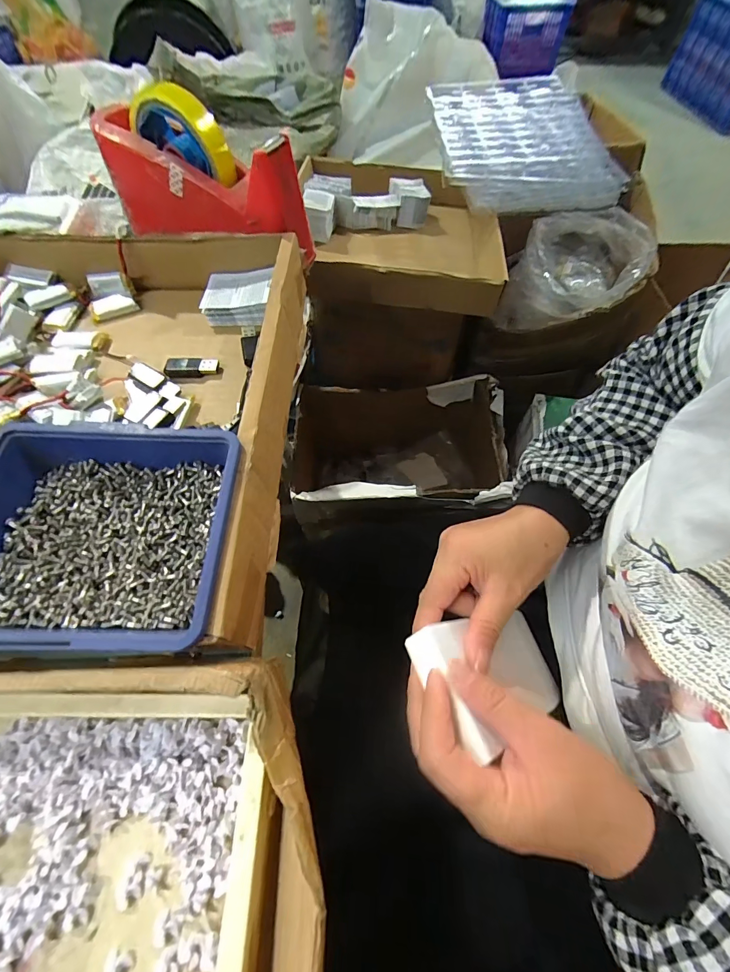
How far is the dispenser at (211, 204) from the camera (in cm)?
35.0
